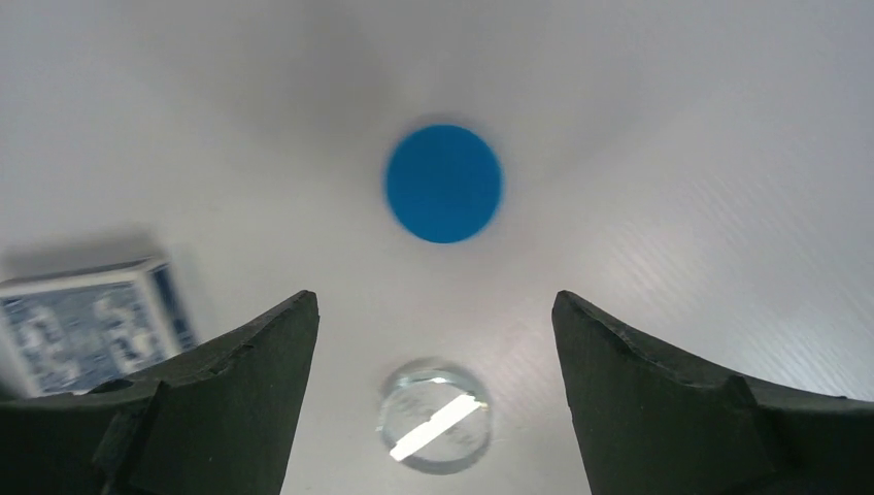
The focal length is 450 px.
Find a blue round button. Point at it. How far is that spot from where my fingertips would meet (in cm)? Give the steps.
Where the fingertips would meet: pixel (435, 298), depth ≈ 14.9 cm
Blue round button: pixel (443, 185), depth ≈ 19.0 cm
Forward = object depth − fingertip depth = 19.0 − 14.9 = 4.1 cm
Right of the fingertips ≈ 0.3 cm
Down from the fingertips ≈ -4.4 cm
Straight-line distance = √(forward² + right² + down²) = √(4.1² + 0.3² + (-4.4)²) = 6.0 cm
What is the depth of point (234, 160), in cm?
19.8
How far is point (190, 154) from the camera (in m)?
0.20
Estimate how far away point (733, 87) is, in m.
0.17
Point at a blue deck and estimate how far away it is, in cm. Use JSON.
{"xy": [88, 325], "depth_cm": 21.2}
